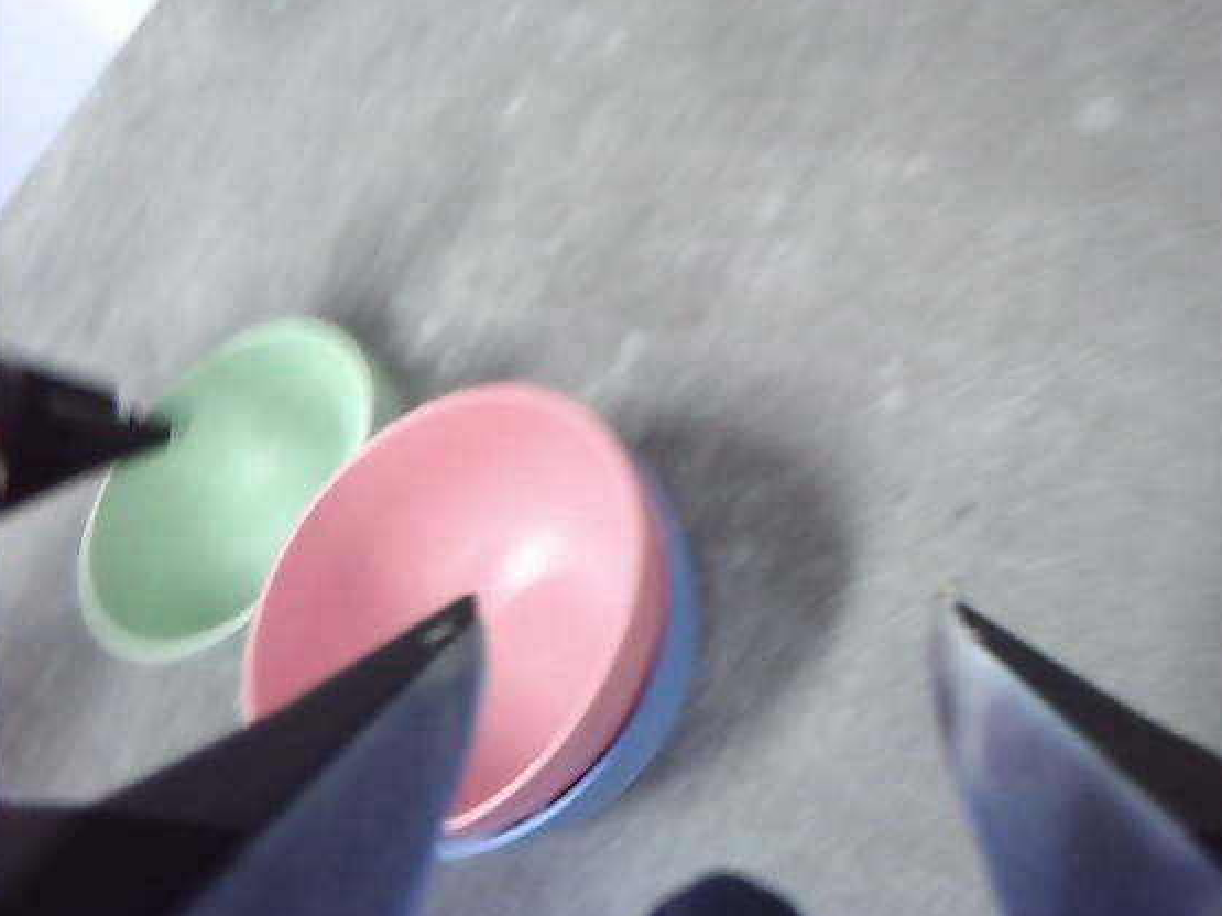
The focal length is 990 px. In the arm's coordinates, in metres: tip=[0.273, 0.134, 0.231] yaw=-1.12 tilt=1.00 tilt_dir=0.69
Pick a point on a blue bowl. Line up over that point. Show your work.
Blue bowl: at (650, 707)
Going straight down, the gripper lands at: (948, 890)
Error right in the picture ≈ -0.073 m
Error up in the picture ≈ 0.044 m
Picture right, in the arm's axes = (cos(yaw), sin(yaw)) = (cos(-1.12), sin(-1.12)) = (0.436, -0.900)
Picture up, in the arm's axes = (-sin(yaw), cos(yaw)) = (0.900, 0.436)
Move = error right * picture right + error up * picture up = -0.073 * (0.436, -0.900) + 0.044 * (0.900, 0.436) = (0.008, 0.085) m
Target = tip + move = (0.273, 0.134) + (0.008, 0.085) = (0.281, 0.219) m
Distance to move = sqrt(0.008^2 + 0.085^2) = 0.085 m
Lined up to begin with (within 0.02 m)? 0.085 >= 0.02, so no
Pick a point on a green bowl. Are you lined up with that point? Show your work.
Green bowl: at (219, 476)
Going straight down, the gripper lands at: (948, 890)
Error right in the picture ≈ -0.311 m
Error up in the picture ≈ 0.190 m
Picture right, in the arm's axes = (cos(yaw), sin(yaw)) = (cos(-1.12), sin(-1.12)) = (0.436, -0.900)
Picture up, in the arm's axes = (-sin(yaw), cos(yaw)) = (0.900, 0.436)
Move = error right * picture right + error up * picture up = -0.311 * (0.436, -0.900) + 0.190 * (0.900, 0.436) = (0.035, 0.363) m
Target = tip + move = (0.273, 0.134) + (0.035, 0.363) = (0.308, 0.497) m
Distance to move = sqrt(0.035^2 + 0.363^2) = 0.365 m
Lined up (within 0.02 m)? 0.365 >= 0.02, so no
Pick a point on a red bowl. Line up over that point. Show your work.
Red bowl: at (483, 566)
Going straight down, the gripper lands at: (948, 890)
Error right in the picture ≈ -0.158 m
Error up in the picture ≈ 0.118 m
Picture right, in the arm's axes = (cos(yaw), sin(yaw)) = (cos(-1.12), sin(-1.12)) = (0.436, -0.900)
Picture up, in the arm's axes = (-sin(yaw), cos(yaw)) = (0.900, 0.436)
Move = error right * picture right + error up * picture up = -0.158 * (0.436, -0.900) + 0.118 * (0.900, 0.436) = (0.037, 0.194) m
Target = tip + move = (0.273, 0.134) + (0.037, 0.194) = (0.310, 0.328) m
Distance to move = sqrt(0.037^2 + 0.194^2) = 0.197 m
Lined up to begin with (within 0.02 m)? 0.197 >= 0.02, so no
